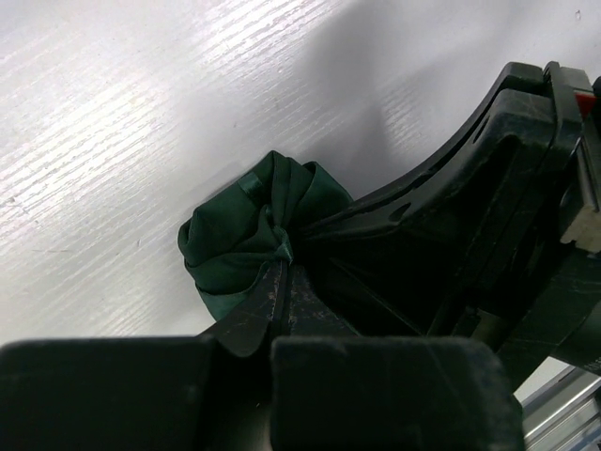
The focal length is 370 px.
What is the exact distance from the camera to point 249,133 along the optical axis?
0.529 ft

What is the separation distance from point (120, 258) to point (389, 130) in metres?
0.139

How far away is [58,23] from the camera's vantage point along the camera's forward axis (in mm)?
131

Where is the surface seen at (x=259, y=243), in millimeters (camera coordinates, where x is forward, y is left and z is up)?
(153, 18, -5)

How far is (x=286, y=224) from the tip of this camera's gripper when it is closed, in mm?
20

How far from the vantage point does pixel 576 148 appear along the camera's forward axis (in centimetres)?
7.9

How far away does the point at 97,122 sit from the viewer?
0.144 m

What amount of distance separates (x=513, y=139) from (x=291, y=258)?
91 millimetres

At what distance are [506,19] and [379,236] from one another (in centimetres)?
14.0

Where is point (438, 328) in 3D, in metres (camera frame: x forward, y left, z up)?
(0.123, -0.045, -0.033)

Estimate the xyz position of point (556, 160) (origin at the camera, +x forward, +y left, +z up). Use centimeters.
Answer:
(8.0, -5.5, 1.5)

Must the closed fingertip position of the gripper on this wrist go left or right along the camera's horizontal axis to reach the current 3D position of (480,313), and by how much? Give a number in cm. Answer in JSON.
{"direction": "right", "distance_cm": 5.6}

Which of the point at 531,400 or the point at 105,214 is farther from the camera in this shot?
the point at 531,400

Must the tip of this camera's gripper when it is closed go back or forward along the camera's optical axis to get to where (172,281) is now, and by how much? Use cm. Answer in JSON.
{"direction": "forward", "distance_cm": 2.3}

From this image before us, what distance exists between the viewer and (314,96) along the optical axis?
0.538 ft

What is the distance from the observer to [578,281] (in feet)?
0.269

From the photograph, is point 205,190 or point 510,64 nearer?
point 510,64

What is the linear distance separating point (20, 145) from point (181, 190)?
0.200ft

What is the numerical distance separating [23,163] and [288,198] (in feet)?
0.343

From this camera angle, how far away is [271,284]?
11.7cm

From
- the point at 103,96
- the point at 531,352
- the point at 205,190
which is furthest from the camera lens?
the point at 205,190

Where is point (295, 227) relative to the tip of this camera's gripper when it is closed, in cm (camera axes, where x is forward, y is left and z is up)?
(1.0, -0.2, 1.7)

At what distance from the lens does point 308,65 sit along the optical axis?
15.9 centimetres

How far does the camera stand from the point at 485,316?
0.103 metres

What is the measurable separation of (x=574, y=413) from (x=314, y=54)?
35.4 centimetres

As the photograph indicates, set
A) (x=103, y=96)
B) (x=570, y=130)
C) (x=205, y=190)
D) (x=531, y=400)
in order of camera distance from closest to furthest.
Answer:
(x=570, y=130) → (x=103, y=96) → (x=205, y=190) → (x=531, y=400)

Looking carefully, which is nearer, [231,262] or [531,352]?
[531,352]
